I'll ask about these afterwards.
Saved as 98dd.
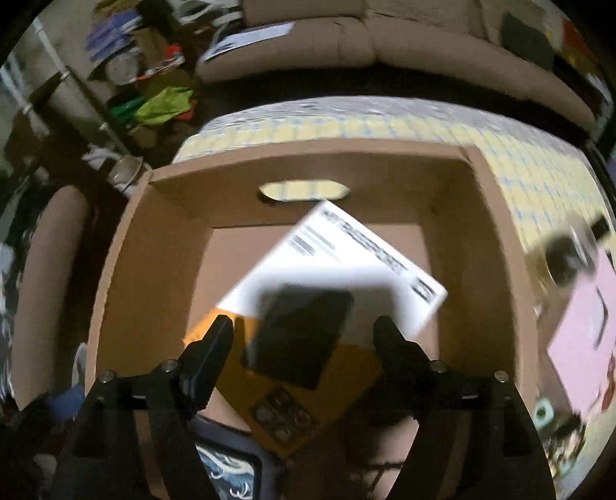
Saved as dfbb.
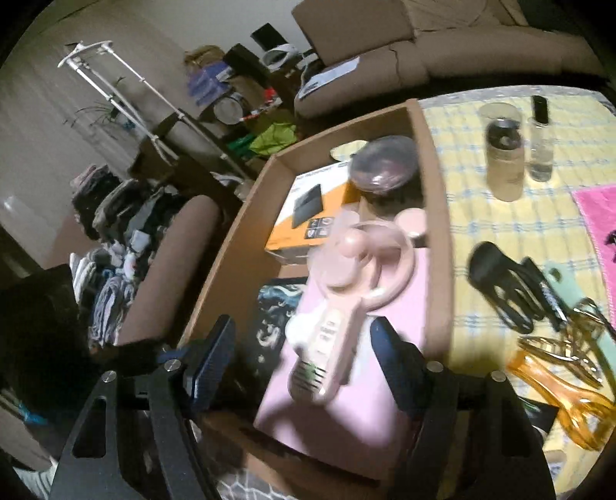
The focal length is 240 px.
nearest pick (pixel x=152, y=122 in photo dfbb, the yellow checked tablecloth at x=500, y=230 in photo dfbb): The yellow checked tablecloth at x=500, y=230 in photo dfbb.
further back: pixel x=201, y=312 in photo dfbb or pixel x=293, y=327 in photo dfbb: Pixel x=201, y=312 in photo dfbb.
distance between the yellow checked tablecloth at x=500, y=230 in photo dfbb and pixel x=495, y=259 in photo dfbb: 0.056 meters.
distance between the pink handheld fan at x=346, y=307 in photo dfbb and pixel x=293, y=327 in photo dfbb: 0.048 meters.
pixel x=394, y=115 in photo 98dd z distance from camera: 0.250 meters.
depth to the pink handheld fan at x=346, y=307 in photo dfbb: 0.158 meters.
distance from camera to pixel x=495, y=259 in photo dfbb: 0.137 meters.
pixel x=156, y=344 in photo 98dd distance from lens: 0.143 meters.
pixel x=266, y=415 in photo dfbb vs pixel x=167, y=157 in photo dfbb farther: Pixel x=167, y=157 in photo dfbb.
